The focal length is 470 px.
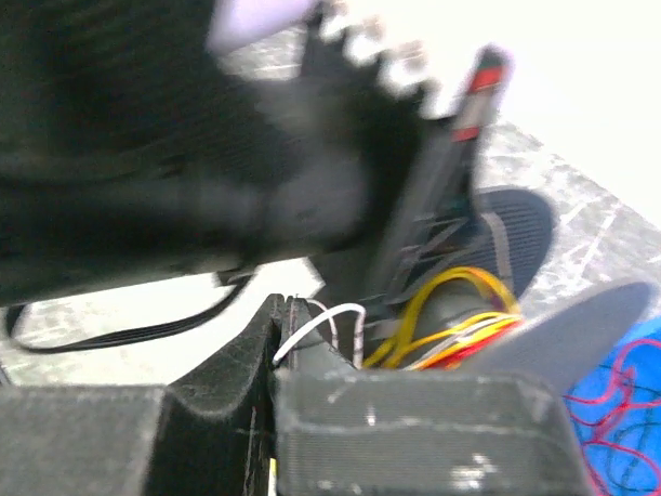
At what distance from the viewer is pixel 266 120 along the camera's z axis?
0.116 metres

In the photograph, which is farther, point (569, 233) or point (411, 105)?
point (569, 233)

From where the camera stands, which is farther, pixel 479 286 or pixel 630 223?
pixel 630 223

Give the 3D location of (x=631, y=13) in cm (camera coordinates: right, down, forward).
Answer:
(33.6, -26.2, 53.8)

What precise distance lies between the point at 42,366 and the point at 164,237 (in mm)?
415

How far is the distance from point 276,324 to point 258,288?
1.309ft

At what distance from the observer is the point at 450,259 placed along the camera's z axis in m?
0.225

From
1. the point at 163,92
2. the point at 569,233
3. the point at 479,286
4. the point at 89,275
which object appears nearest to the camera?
the point at 163,92

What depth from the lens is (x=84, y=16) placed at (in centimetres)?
5.9

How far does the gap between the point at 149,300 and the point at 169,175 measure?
0.417 m

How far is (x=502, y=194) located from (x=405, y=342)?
87 millimetres

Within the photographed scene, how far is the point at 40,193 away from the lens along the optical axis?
87mm

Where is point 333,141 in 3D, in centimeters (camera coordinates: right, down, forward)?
(0.1, -3.0, 13.1)

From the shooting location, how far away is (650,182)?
615 mm

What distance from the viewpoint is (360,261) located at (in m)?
0.156

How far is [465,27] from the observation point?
69.0cm

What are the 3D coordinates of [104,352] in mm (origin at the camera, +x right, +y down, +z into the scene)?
(-221, 102, 446)

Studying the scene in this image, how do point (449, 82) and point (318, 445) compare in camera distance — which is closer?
point (318, 445)

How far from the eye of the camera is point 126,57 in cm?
6.6

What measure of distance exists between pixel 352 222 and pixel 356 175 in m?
0.015

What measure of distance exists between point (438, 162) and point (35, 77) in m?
0.096

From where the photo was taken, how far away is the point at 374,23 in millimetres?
135

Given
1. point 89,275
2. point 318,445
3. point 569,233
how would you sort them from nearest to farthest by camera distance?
point 318,445
point 89,275
point 569,233
